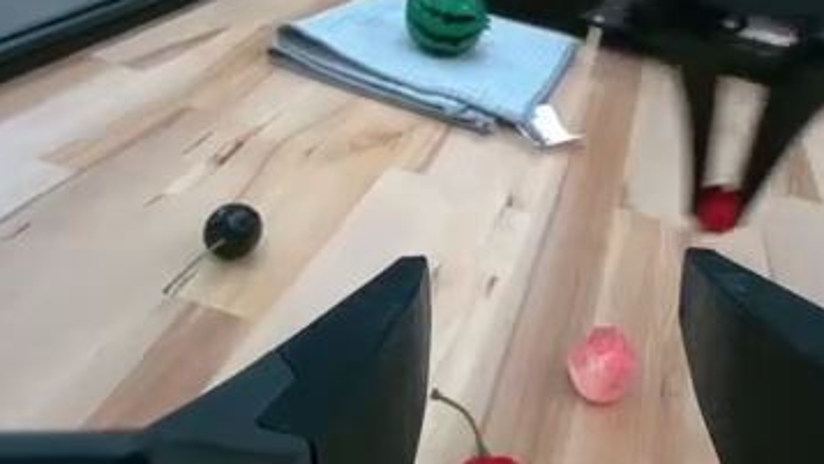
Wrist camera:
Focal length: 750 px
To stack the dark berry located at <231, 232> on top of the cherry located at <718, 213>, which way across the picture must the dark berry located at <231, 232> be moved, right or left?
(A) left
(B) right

(B)

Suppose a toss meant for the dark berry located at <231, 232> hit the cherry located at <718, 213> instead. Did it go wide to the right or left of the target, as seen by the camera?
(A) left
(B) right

(B)

